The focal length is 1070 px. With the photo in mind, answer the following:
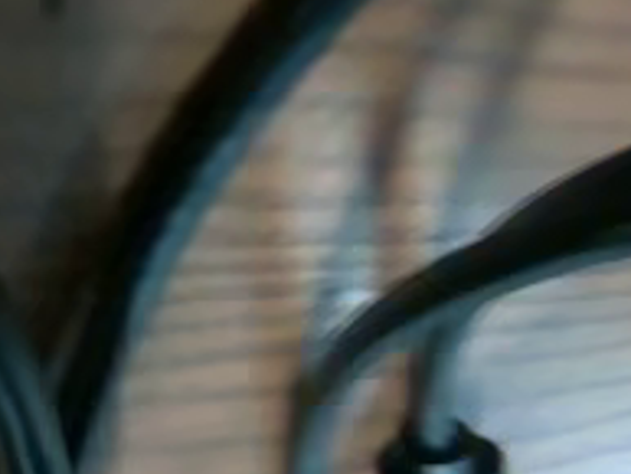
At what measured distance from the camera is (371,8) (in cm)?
8.2

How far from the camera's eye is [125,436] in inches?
3.82

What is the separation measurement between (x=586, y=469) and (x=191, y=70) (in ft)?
0.48

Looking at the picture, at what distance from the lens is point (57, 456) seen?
0.08 meters

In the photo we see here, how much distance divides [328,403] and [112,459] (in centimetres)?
2.9

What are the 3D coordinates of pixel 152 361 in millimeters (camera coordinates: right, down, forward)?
(-14, 11, 92)

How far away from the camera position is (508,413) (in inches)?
6.16

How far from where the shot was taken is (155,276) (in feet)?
0.28

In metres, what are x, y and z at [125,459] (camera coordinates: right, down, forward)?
(-0.018, 0.021, 0.100)

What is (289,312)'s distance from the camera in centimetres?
10.2

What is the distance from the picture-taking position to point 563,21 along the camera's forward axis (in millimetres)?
100

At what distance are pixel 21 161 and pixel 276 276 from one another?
0.111 feet

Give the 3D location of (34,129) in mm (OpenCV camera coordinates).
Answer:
(-18, -7, 67)

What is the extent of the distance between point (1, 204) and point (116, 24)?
1.4 cm

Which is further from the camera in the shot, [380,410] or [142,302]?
[380,410]

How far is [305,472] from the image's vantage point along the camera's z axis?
0.13 meters

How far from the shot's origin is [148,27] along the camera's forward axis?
0.07 m

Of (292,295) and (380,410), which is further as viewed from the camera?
(380,410)
